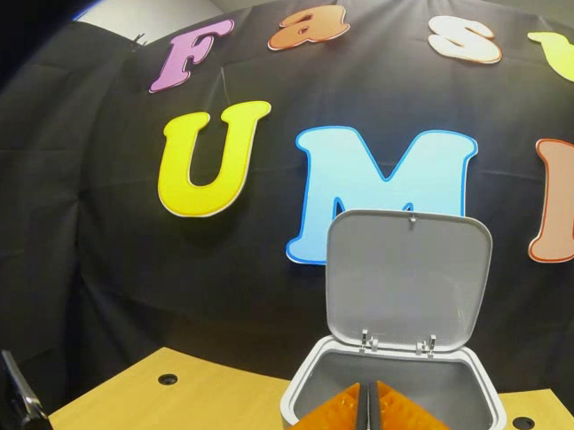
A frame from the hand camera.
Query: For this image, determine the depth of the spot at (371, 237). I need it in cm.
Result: 29.4 cm.
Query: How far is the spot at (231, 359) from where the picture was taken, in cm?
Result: 62.3 cm.
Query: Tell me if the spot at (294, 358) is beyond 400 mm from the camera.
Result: Yep.
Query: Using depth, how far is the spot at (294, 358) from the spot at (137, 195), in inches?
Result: 23.9 in.
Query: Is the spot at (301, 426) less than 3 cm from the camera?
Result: Nope.
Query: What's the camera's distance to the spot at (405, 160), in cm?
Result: 46.6 cm.
